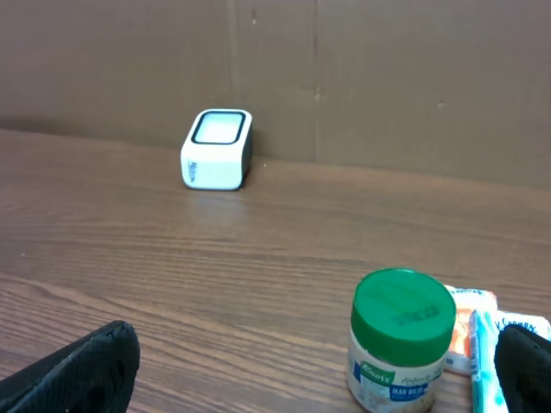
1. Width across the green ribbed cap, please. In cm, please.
6.0
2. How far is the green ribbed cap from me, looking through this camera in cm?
22.7
